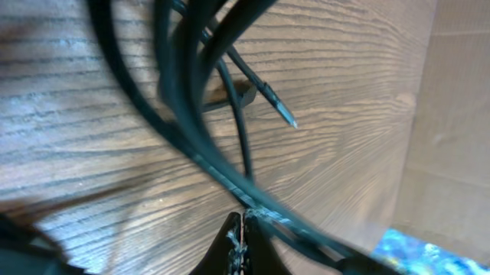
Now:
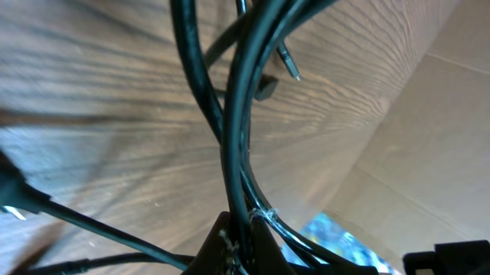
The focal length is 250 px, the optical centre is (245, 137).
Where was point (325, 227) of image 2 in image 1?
[400, 244]
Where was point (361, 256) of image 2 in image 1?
[457, 268]
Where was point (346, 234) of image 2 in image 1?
[428, 246]
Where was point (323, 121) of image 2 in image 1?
[338, 143]
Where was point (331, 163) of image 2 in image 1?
[372, 176]
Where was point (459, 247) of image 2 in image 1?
moved
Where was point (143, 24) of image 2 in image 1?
[125, 145]
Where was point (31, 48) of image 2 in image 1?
[48, 197]
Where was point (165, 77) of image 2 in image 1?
[157, 173]
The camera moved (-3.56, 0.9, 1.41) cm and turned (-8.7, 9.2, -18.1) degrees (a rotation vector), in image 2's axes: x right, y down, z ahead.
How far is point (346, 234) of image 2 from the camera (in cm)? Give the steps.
Match in image 1: (428, 246)
Lens distortion: small
Corrected for the turn = (428, 246) rotated by (8.7, -9.2, 18.1) degrees = (334, 235)
Shift in x = 334 - 346 = -12 px
Pixels from centre = 334 - 245 = 89 px
Depth = (focal length * move right - pixels from centre * move ahead) / shift = (250 * (-3.56) - 89 * 1.41) / (-12) = (-890 - 125.49) / (-12) = -1015.49 / (-12) = 84.6 cm
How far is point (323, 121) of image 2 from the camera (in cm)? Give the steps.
Match in image 1: (338, 143)
Lens distortion: small
Corrected for the turn = (338, 143) rotated by (8.7, -9.2, 18.1) degrees = (295, 127)
Shift in x = 295 - 323 = -28 px
Pixels from centre = 295 - 245 = 50 px
Depth = (focal length * move right - pixels from centre * move ahead) / shift = (250 * (-3.56) - 50 * 1.41) / (-28) = (-890 - 70.5) / (-28) = -960.5 / (-28) = 34.3 cm
